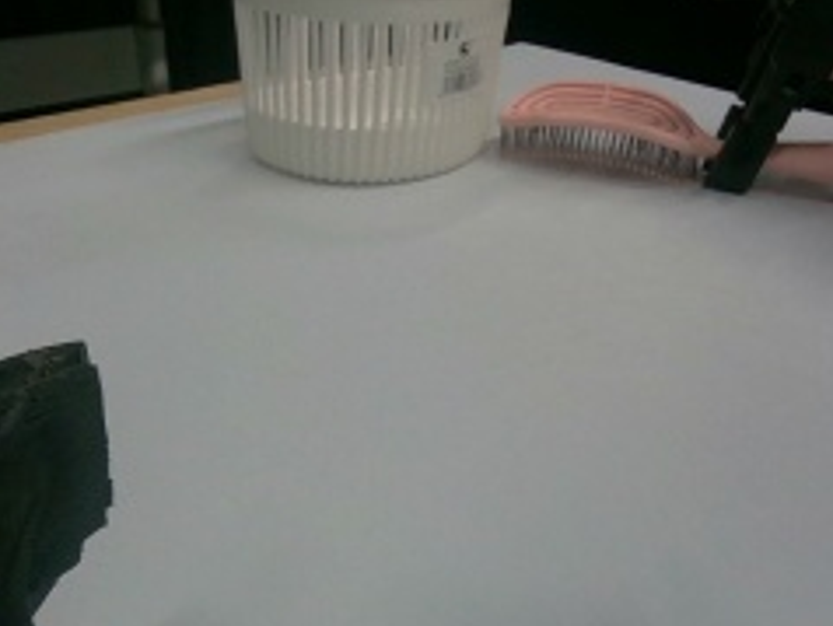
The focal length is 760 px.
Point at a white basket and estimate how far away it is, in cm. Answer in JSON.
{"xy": [369, 22], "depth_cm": 35.6}
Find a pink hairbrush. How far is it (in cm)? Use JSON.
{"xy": [579, 124], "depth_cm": 44.9}
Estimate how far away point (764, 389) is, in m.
0.27
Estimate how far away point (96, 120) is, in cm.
48.3
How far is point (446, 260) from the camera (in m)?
0.34
